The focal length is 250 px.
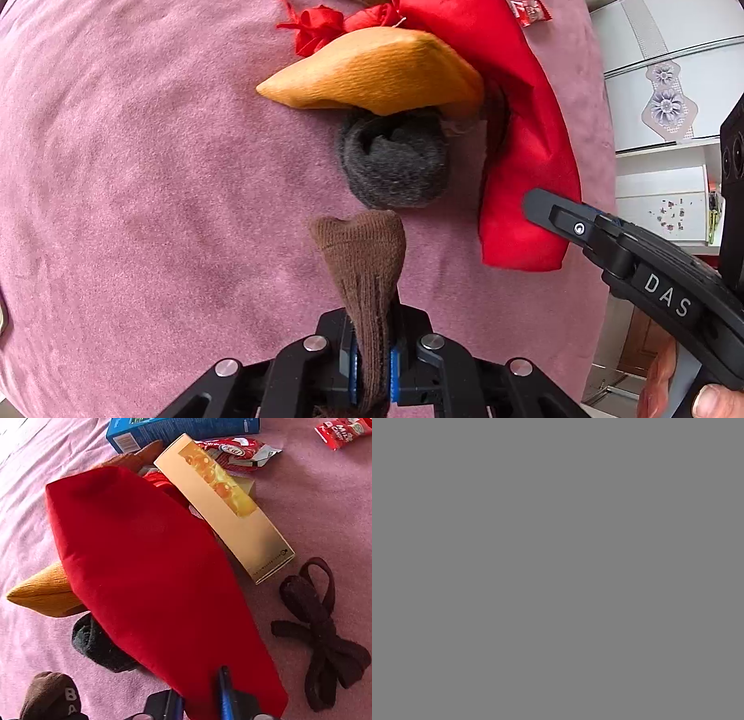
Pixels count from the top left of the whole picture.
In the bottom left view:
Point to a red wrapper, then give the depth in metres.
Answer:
(237, 453), 0.198 metres

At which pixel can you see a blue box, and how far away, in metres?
(185, 419), 0.239 metres

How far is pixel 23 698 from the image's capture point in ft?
0.732

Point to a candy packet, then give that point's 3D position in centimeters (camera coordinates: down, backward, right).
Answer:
(348,429), at (-16.5, -19.7, 17.1)

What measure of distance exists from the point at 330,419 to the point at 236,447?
0.541 ft

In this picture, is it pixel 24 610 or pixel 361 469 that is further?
pixel 24 610

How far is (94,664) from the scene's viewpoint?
8.14 inches

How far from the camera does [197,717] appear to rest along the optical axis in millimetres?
98

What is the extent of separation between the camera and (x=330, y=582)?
0.512 feet

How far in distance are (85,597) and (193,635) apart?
0.171ft

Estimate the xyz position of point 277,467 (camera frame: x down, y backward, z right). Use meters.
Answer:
(-0.108, -0.225, 0.090)

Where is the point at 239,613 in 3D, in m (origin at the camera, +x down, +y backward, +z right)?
(0.025, -0.135, 0.030)

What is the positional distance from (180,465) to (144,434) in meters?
0.125

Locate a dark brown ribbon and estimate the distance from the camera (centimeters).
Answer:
(318, 632), 15.3 centimeters

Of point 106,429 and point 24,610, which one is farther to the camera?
point 106,429

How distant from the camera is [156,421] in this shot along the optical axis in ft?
0.791

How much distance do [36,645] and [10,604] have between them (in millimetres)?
87

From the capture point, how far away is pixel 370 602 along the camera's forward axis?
0.530ft

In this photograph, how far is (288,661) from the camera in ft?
0.536

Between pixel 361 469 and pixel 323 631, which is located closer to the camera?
pixel 323 631

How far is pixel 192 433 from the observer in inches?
10.17

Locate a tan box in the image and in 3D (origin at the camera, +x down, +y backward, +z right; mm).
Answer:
(226,507), at (-43, -166, 27)
